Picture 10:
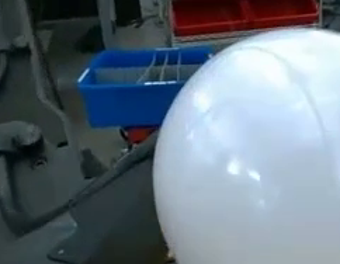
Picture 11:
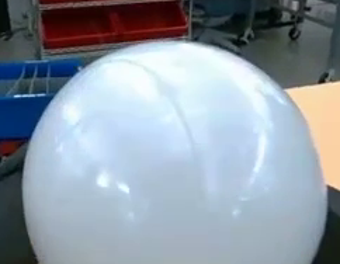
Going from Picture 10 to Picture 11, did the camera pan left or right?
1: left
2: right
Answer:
2
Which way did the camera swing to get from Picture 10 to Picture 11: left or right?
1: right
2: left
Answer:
1
